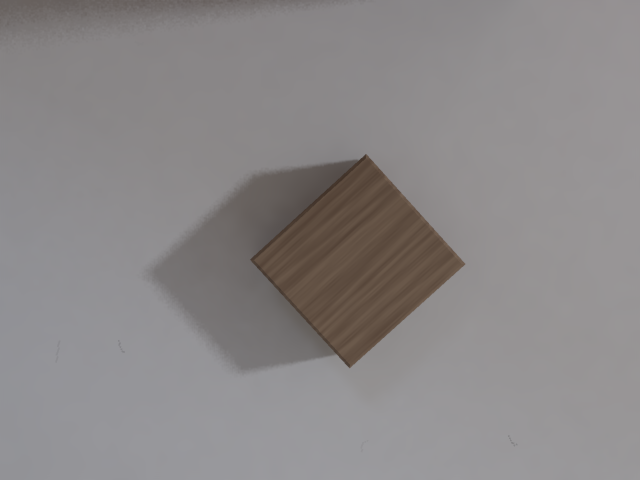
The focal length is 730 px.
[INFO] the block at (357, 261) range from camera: 20.9 cm
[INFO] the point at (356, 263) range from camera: 20.9 cm
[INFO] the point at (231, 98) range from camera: 23.0 cm
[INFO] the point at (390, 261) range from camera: 20.9 cm
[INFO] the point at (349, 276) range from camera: 21.0 cm
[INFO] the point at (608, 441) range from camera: 23.6 cm
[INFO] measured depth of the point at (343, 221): 20.9 cm
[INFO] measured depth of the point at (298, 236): 20.9 cm
